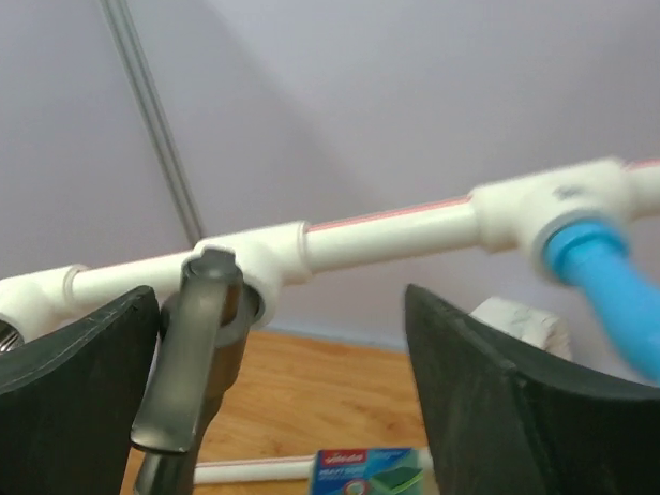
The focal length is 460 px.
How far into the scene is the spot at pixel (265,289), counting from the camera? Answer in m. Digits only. 0.224
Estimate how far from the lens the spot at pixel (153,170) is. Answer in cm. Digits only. 85.0
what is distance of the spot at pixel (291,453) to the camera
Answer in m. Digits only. 0.616
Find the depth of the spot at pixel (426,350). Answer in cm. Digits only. 12.7
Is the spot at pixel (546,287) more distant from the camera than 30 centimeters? Yes
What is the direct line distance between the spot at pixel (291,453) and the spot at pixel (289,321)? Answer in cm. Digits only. 32.3
